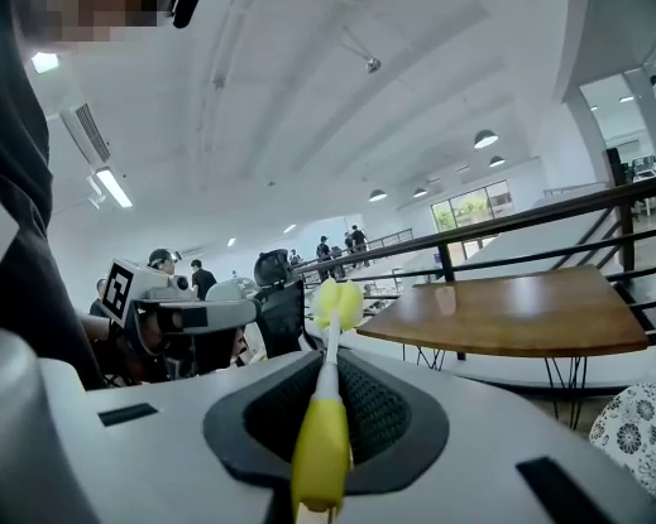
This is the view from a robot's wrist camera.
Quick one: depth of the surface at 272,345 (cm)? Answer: 105.7 cm
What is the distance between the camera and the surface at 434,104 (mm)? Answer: 3315 mm
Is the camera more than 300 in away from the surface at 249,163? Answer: no
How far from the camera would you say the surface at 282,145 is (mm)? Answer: 3989 mm
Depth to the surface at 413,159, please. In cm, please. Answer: 575.8 cm
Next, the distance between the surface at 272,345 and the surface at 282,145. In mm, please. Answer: 4434 mm
